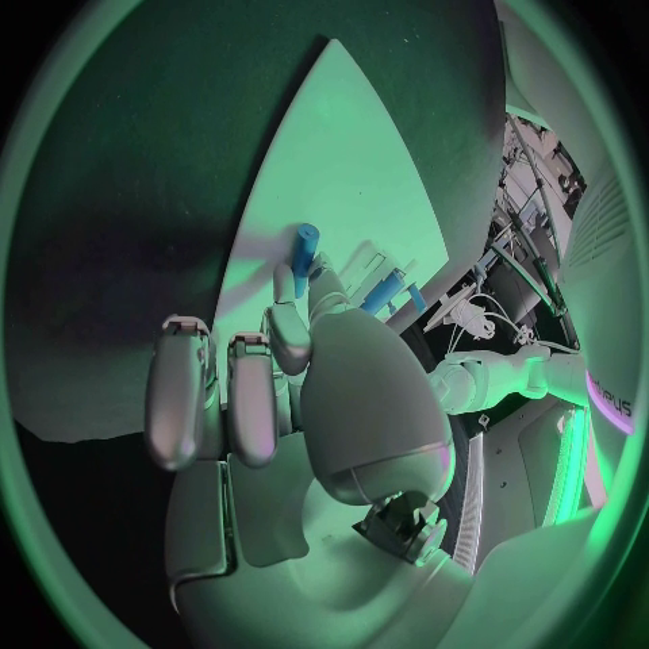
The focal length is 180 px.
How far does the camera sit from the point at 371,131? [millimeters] Approximately 78 mm
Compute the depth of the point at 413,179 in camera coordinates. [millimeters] Approximately 119 mm
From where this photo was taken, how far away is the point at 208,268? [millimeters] Approximately 101 mm
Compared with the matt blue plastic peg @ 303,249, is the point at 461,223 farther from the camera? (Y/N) Y
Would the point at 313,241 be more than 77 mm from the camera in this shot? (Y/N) Y
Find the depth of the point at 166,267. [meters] Approximately 0.083 m
